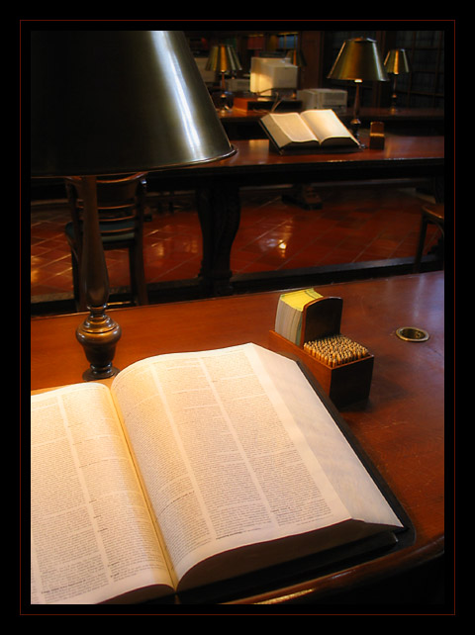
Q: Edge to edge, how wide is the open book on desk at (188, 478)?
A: Roughly 37.0 cm
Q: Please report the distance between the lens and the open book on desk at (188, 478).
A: Roughly 94.9 cm
